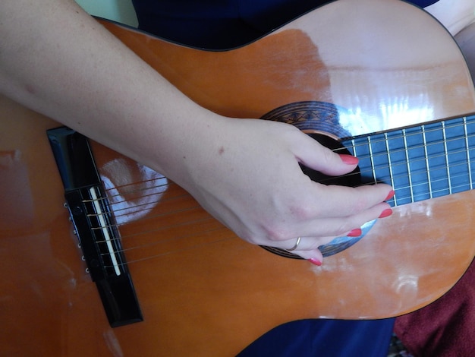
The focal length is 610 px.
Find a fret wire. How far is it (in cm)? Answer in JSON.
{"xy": [426, 160], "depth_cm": 54.4}
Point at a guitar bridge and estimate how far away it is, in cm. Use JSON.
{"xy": [95, 225], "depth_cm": 52.1}
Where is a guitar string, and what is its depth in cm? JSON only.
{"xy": [361, 156], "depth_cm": 53.2}
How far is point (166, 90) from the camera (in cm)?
46.3
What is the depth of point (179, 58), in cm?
51.4
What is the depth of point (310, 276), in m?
0.553
